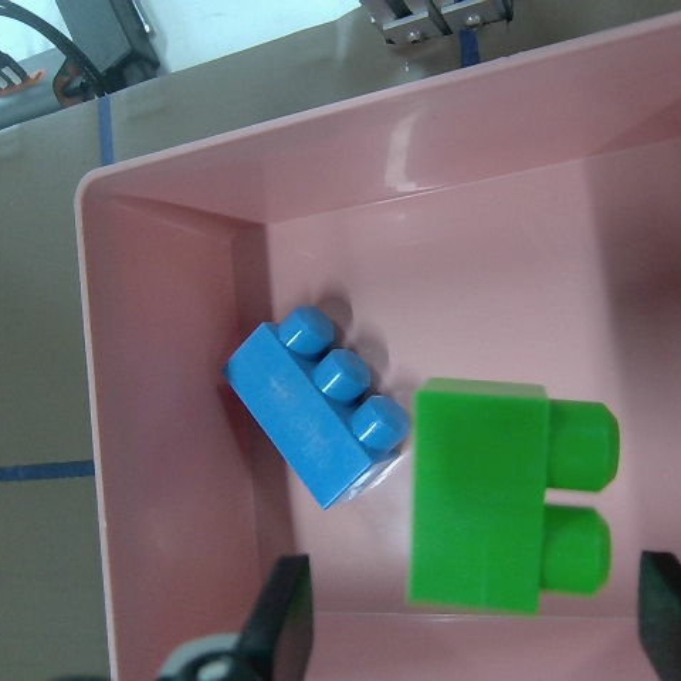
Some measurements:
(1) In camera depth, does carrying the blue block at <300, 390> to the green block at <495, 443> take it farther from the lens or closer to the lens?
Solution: closer
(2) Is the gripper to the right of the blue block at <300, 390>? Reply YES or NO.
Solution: YES
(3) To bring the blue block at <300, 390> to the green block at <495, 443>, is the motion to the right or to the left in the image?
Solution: right
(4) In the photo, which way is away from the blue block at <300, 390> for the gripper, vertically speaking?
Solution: down
